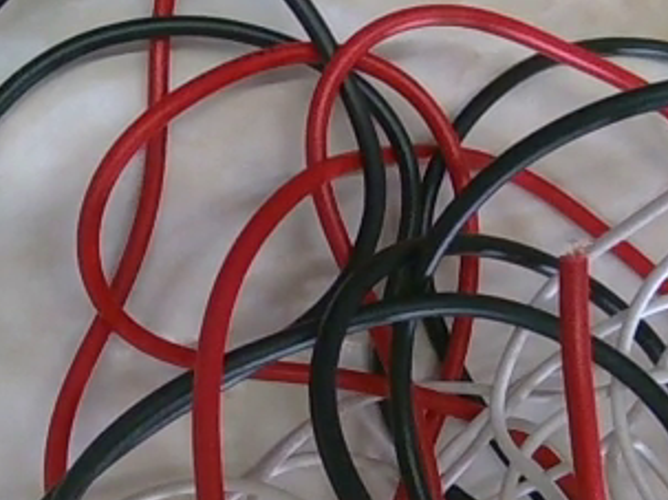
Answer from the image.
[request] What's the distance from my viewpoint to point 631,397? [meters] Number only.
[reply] 0.144
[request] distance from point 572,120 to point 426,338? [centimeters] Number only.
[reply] 4.2
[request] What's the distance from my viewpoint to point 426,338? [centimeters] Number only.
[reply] 14.8
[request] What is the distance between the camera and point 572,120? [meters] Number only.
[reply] 0.133
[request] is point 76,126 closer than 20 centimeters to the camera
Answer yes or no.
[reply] yes
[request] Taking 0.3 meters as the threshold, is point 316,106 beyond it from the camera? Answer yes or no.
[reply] no
